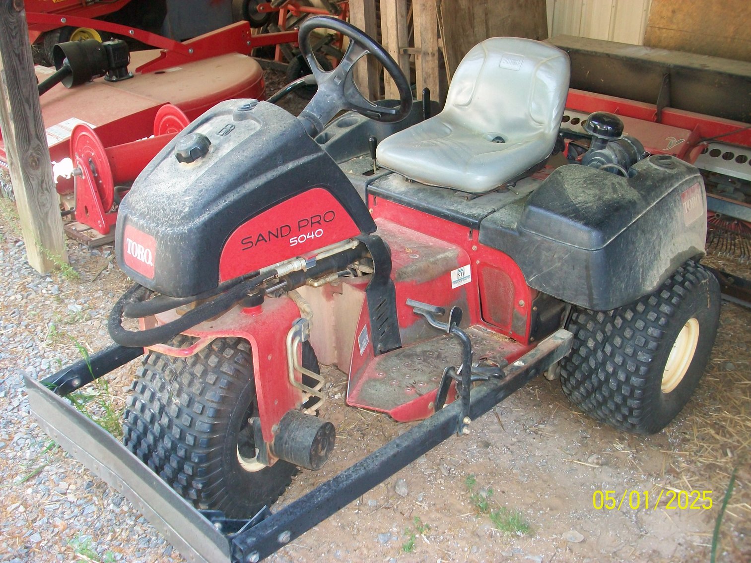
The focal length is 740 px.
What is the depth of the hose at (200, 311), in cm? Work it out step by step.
Opposite edges: (109, 335), (269, 274)
Real size ≈ 38.3 cm
Size in the image = √((269 - 109)² + (335 - 274)²) = 171 px
Depth = focal length · real size / size in the image = 740 · 38.3 / 171 = 165.7 cm
